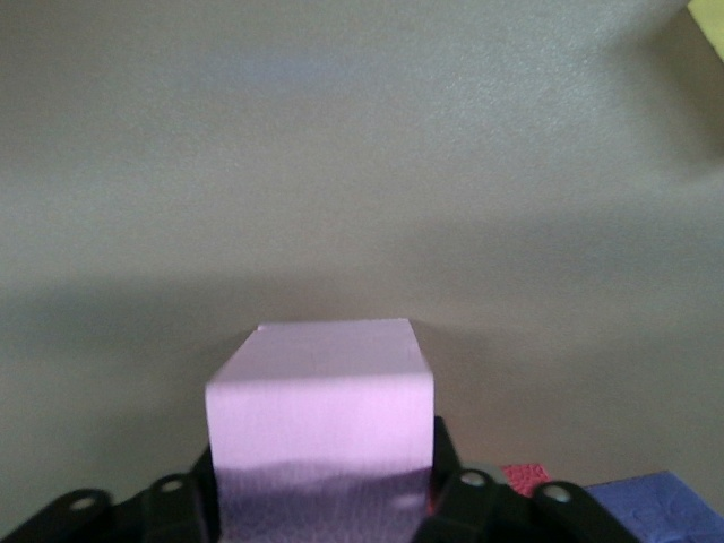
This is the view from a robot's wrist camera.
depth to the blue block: 17.6 centimetres
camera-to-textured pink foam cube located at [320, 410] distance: 11.2 centimetres
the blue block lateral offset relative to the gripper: right by 13.1 centimetres
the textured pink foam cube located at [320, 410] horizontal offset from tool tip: left by 0.1 centimetres
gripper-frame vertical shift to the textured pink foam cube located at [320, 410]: up by 3.1 centimetres
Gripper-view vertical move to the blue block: down
